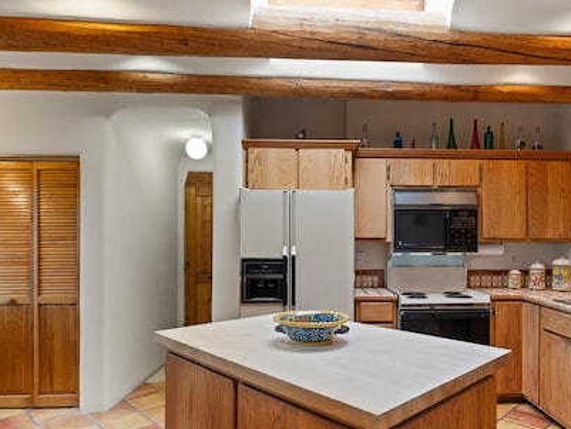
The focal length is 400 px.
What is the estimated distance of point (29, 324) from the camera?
3416 mm

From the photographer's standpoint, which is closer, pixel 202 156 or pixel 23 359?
pixel 23 359

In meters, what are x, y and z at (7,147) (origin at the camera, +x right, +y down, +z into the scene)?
(-2.12, -0.49, 3.50)

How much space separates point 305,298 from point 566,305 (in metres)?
1.85

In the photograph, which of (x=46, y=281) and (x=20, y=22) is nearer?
(x=20, y=22)

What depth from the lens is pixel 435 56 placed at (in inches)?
98.2

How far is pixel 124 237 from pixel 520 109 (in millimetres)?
3974

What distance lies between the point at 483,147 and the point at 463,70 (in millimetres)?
1153

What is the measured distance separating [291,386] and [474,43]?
2323mm

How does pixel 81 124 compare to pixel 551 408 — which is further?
pixel 81 124

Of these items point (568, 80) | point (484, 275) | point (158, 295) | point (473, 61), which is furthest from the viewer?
point (158, 295)

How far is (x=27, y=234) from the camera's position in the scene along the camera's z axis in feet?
11.4

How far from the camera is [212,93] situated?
325cm

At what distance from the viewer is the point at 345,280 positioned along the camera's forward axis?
3009 mm

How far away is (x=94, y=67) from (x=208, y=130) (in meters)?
1.23

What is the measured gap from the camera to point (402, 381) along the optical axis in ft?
3.64

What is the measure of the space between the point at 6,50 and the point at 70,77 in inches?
19.1

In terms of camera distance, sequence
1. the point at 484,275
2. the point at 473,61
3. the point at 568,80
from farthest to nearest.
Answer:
1. the point at 484,275
2. the point at 568,80
3. the point at 473,61

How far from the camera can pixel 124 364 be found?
3596mm

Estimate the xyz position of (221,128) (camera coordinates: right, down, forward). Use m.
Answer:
(-0.49, -0.68, 3.43)

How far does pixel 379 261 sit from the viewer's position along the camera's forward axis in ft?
12.6

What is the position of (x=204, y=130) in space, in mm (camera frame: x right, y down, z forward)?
(-771, -813, 4226)

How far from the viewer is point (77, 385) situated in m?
3.36
